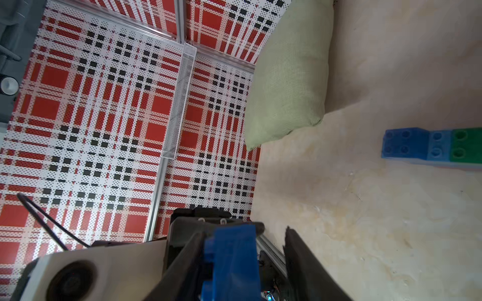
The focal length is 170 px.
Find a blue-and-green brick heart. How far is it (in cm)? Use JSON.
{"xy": [430, 148], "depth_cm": 18.1}
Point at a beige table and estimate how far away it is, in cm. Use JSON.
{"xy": [365, 222], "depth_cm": 30.5}
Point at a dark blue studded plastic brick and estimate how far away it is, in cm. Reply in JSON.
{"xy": [232, 260], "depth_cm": 7.4}
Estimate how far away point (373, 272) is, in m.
0.28
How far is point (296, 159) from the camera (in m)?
0.54
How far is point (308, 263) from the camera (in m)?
0.07
